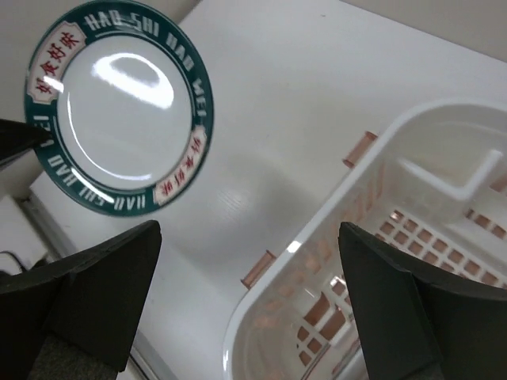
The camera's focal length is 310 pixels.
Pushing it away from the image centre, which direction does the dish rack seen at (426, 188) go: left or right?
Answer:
Right.
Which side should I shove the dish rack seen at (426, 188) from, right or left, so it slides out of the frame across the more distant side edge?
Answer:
Right.
